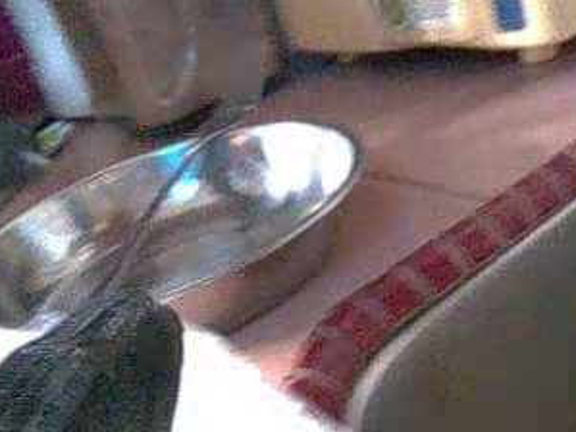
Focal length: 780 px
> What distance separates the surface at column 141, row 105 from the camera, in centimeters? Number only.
49.4
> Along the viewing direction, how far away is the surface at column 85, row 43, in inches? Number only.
20.1
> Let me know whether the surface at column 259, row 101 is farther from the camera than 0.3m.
Yes
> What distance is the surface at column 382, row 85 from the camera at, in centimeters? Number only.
46.7
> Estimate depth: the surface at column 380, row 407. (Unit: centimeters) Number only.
23.8
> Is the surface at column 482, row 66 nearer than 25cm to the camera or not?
No
